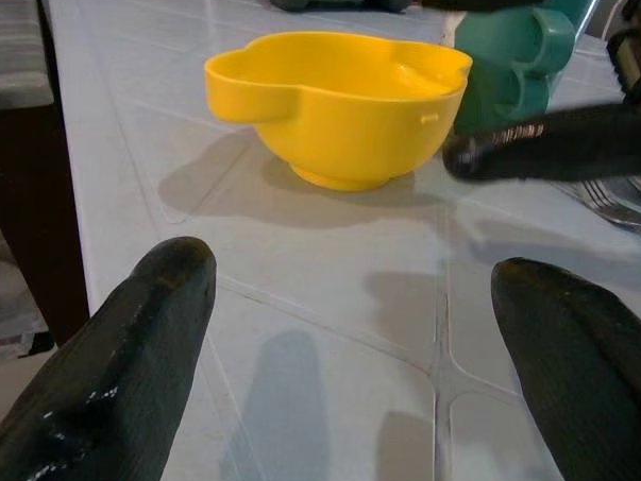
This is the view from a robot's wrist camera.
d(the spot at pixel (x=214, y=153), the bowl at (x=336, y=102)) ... 9.4 cm.
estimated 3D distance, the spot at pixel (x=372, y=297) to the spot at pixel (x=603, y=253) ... 12.0 cm.
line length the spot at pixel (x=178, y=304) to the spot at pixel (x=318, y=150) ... 12.6 cm.
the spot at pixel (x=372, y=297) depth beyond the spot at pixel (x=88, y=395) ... 10.8 cm.
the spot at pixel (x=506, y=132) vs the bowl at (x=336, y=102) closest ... The spot at pixel (x=506, y=132).
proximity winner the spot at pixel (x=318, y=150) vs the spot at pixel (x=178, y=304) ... The spot at pixel (x=178, y=304).
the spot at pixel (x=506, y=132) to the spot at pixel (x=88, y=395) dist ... 12.6 cm.
